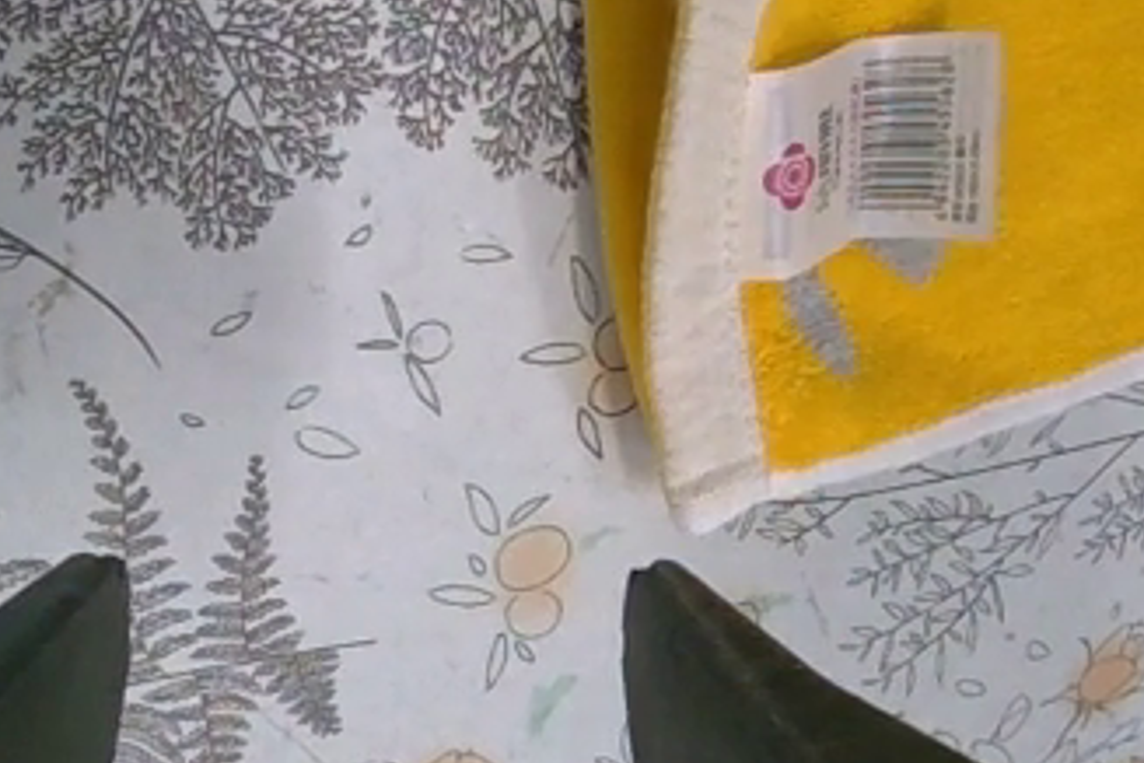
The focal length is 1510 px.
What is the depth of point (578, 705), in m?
0.25
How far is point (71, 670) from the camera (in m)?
0.12
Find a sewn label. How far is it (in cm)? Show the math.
Position in the image: (869, 131)
Edge pixels: (861, 41), (875, 240)
Size in the image = √((875 − 861)² + (240 − 41)²) = 199 px
Actual size ≈ 3.0 cm
Depth = focal length × actual size ÷ size in the image = 1510 × 3.0 ÷ 199 = 22.8 cm
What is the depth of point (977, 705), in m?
0.28
